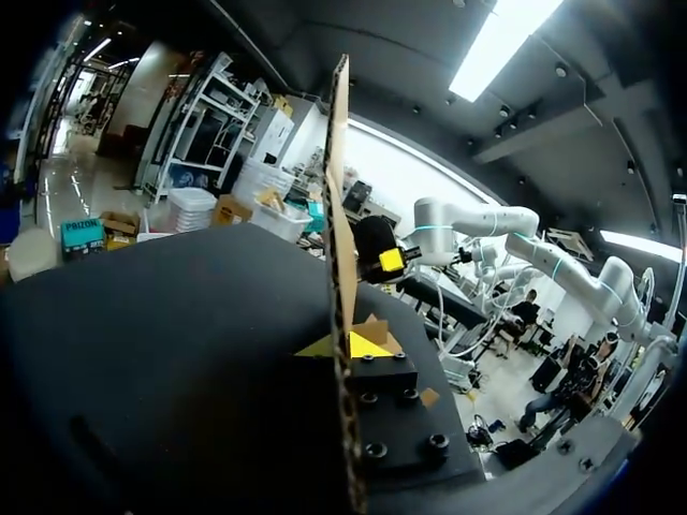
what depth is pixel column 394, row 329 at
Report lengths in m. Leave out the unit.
0.53
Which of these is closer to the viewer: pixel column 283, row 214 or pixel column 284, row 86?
pixel column 283, row 214
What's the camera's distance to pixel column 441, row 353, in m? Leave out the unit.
1.43
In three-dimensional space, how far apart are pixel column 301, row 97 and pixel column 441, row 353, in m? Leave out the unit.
5.35
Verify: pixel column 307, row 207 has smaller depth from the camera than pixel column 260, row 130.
Yes.
